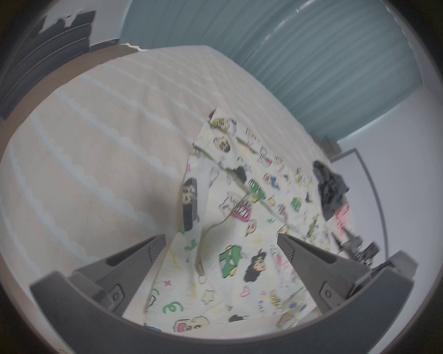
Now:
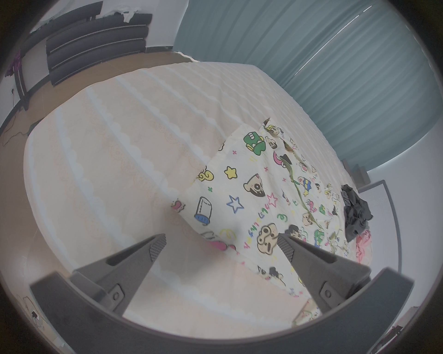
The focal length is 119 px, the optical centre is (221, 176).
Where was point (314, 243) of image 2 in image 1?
hidden
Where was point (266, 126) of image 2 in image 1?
[211, 122]
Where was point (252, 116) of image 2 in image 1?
[193, 110]
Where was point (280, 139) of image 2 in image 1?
[232, 135]
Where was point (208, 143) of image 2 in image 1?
[122, 179]
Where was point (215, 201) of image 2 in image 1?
hidden
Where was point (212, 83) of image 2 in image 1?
[138, 79]
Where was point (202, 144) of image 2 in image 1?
[114, 185]
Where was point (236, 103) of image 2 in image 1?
[170, 99]
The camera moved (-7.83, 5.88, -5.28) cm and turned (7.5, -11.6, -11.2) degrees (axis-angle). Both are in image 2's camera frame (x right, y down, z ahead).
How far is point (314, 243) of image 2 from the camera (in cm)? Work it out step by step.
Match in image 1: hidden, so can't triangulate
Estimated depth ≈ 22.9 cm
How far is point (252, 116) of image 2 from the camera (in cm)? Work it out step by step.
Match in image 1: (193, 110)
Lens distortion: too large to triangulate
Estimated depth ≈ 32.4 cm
